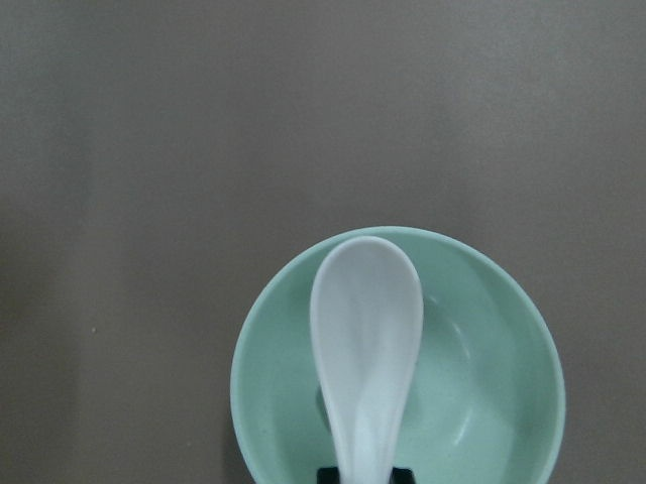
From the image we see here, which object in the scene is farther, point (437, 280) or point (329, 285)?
point (437, 280)

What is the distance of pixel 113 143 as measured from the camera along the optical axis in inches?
11.11

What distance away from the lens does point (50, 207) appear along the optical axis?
0.28 m

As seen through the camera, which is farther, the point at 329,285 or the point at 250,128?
the point at 250,128

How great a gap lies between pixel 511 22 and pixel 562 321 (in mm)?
168

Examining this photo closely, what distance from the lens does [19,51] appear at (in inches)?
11.85

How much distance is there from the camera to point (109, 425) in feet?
0.84

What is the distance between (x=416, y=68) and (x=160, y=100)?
0.15m

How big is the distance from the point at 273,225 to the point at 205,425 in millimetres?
113

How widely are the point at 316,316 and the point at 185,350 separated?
0.357 ft

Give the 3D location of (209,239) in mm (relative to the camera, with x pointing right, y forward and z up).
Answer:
(-65, 265, 1)

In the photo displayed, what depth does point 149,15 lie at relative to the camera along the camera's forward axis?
294 millimetres

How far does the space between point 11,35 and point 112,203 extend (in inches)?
5.53

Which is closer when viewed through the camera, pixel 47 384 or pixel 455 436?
pixel 455 436

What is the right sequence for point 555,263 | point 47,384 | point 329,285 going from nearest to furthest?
point 329,285, point 555,263, point 47,384

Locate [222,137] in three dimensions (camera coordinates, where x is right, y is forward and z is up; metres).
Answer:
(-0.060, 0.274, 0.061)

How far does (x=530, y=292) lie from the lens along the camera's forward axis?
0.790 feet

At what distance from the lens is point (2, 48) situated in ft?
0.99

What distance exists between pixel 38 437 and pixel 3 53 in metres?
0.24

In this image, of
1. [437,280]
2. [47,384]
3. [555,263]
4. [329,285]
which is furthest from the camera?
[47,384]

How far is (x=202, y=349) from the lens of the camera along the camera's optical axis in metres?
0.26

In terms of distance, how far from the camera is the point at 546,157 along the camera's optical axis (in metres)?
0.25

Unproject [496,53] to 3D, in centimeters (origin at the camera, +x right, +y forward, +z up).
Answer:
(9.7, 26.3, 10.5)
